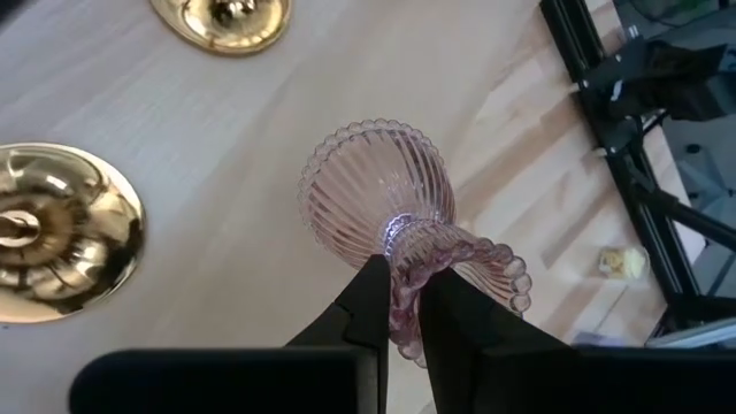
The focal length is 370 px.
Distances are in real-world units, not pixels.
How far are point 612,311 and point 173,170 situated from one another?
69.2 centimetres

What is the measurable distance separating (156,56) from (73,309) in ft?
0.391

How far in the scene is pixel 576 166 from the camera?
1.981 feet

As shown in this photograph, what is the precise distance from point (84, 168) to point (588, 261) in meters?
0.649

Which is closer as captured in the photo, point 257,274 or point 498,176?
point 257,274

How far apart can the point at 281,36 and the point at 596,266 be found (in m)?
0.604

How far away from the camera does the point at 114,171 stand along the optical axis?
0.159m

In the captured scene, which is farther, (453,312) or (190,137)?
(190,137)

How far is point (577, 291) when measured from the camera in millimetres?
576

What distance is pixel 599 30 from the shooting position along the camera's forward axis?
64.1cm

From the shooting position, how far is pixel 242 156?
19.4 cm

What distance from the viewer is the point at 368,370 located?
4.2cm

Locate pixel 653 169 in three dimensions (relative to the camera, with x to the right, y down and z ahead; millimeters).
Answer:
(508, -73, 661)

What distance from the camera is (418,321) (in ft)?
0.315

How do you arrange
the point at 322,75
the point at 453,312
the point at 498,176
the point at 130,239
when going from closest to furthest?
the point at 453,312 → the point at 130,239 → the point at 322,75 → the point at 498,176

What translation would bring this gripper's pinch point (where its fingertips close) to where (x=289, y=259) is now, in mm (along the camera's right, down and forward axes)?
(-54, 7, 93)

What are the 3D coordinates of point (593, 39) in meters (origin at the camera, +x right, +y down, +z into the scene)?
(0.366, -0.280, 0.605)

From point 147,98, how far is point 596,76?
0.633 m

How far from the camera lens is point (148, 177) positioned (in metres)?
0.171

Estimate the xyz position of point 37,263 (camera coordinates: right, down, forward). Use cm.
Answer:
(-13.0, 2.1, 14.4)

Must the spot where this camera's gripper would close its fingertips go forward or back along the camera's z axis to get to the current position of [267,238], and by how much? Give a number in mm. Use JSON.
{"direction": "forward", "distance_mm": 87}

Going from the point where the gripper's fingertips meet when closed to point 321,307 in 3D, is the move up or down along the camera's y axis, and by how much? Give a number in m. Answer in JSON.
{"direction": "down", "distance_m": 0.035}

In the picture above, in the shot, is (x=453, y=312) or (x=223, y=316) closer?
(x=453, y=312)

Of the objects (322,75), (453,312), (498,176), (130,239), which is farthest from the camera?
(498,176)

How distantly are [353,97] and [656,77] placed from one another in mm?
480

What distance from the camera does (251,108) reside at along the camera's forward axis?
198mm

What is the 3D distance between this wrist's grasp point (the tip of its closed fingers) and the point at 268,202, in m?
0.113
